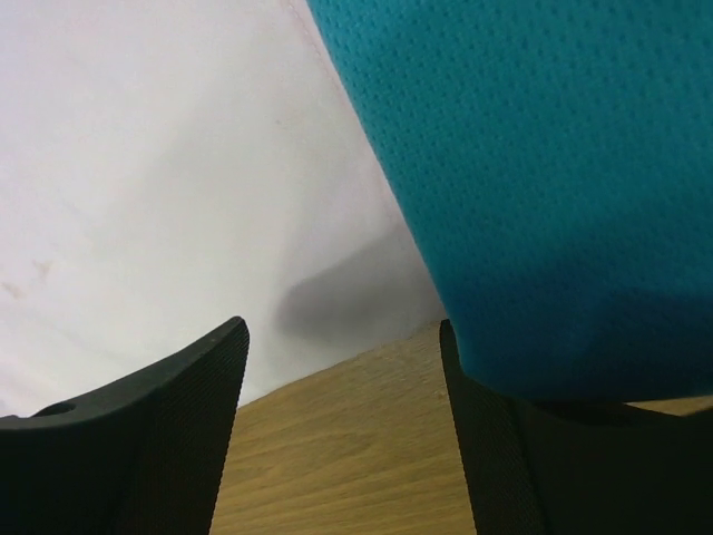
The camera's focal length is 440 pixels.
Q1. does the gripper need to shift left to line up with the white cloth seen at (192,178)
(yes/no)
A1. yes

Q2. Determine the axial distance between the fingertips and the white cloth. Reply in plain English.
A2. Estimated 5.5cm.

